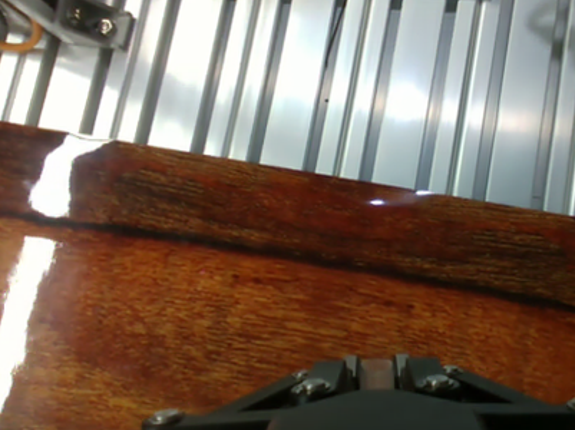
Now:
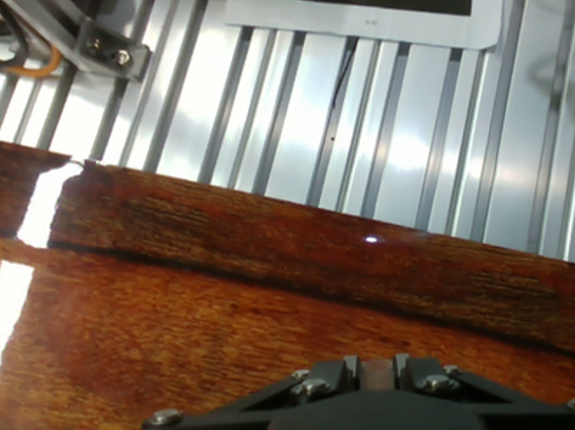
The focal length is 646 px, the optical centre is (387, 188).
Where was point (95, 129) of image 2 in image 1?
[83, 102]
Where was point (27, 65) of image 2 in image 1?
[10, 39]
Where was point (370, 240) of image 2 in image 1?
[370, 203]
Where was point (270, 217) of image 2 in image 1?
[266, 185]
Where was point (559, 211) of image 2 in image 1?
[565, 160]
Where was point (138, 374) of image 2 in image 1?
[143, 348]
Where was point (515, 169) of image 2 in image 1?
[517, 119]
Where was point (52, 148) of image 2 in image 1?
[41, 124]
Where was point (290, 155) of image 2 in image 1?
[284, 114]
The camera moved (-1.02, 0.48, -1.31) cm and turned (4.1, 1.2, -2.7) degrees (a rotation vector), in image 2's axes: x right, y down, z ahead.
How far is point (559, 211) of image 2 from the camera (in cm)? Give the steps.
Same point in image 1: (565, 160)
Lens distortion: small
Without the rotation = (565, 160) rotated by (-4.1, -1.2, 2.7) degrees = (551, 214)
Shift in x = 551 - 559 = -8 px, too small to triangulate
Depth ≈ 46.3 cm
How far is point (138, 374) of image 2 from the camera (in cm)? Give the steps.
Same point in image 1: (143, 348)
Lens distortion: small
Without the rotation = (143, 348) rotated by (-4.1, -1.2, 2.7) degrees = (114, 387)
Shift in x = 114 - 138 = -24 px
Pixels from centre = 114 - 387 = -273 px
Depth = (focal length · move right - pixels from centre · move ahead) / shift = (646 · (-1.02) - (-273) · (-1.31)) / (-24) = (-658.92 - 357.63) / (-24) = -1016.55 / (-24) = 42.4 cm
